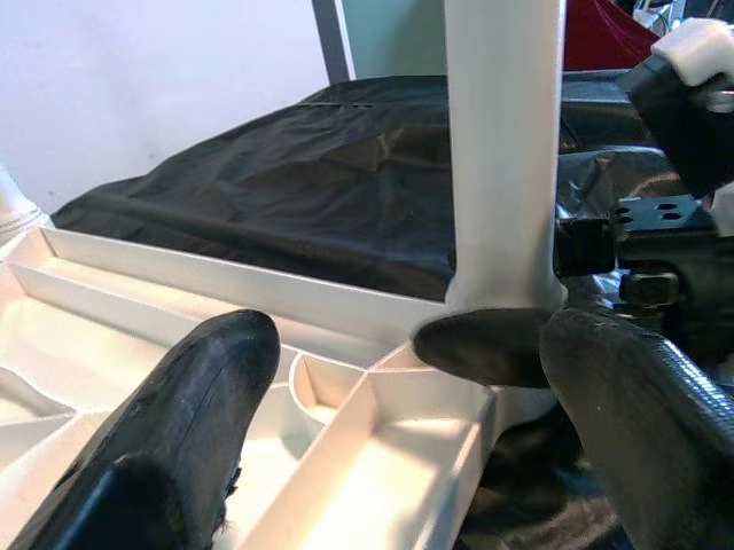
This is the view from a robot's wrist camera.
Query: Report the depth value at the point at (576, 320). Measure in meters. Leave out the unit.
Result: 0.091
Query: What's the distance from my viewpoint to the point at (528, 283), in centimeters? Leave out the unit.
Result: 17.9
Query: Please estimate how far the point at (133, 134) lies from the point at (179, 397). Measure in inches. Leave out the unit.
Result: 25.6
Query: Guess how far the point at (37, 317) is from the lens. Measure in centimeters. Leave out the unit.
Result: 30.6
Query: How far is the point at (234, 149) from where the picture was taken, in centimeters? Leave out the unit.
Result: 58.6
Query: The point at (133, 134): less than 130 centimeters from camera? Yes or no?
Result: Yes
